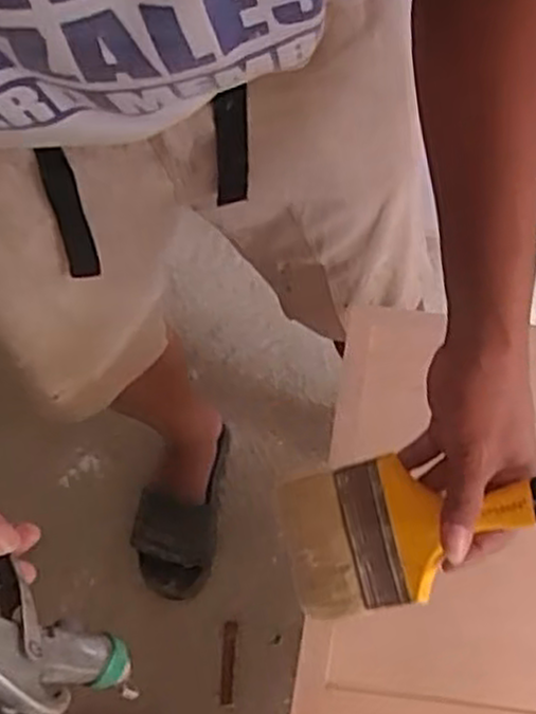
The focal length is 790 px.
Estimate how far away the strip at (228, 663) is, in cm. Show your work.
Opposite edges: (231, 619), (225, 707)
True size ≈ 12.8 cm
Apparent size = sqrt((231 - 225)^2 + (707 - 619)^2) = 88 px
Depth = focal length * true size / apparent size = 790 * 12.8 / 88 = 114.9 cm
